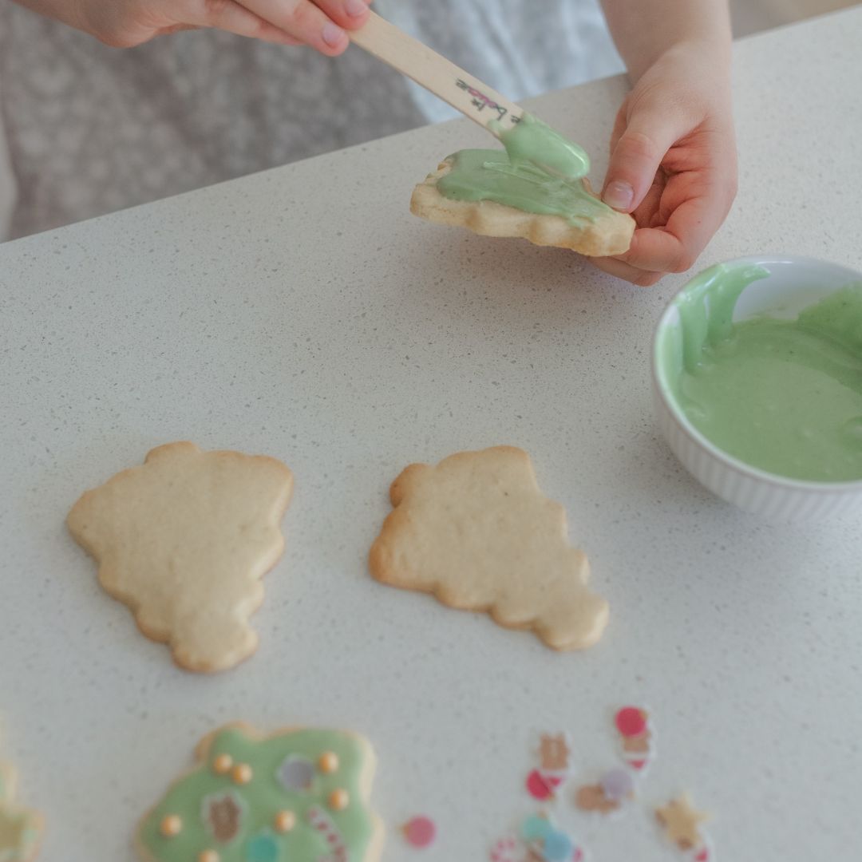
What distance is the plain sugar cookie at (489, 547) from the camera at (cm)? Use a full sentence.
Relative to the camera, the plain sugar cookie at (489, 547) sits at a depth of 44.4 centimetres.
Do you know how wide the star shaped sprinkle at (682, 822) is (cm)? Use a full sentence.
A grasp on the star shaped sprinkle at (682, 822) requires a jaw opening of about 1.6 centimetres.
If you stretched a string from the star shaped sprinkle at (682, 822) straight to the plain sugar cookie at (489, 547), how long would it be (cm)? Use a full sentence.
The direct distance between the star shaped sprinkle at (682, 822) and the plain sugar cookie at (489, 547) works out to 10.3 centimetres.
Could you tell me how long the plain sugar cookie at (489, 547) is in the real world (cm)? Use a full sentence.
End to end, the plain sugar cookie at (489, 547) spans about 8.1 centimetres.
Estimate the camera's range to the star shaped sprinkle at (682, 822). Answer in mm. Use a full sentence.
In this image, the depth of the star shaped sprinkle at (682, 822) is roughly 399 millimetres.
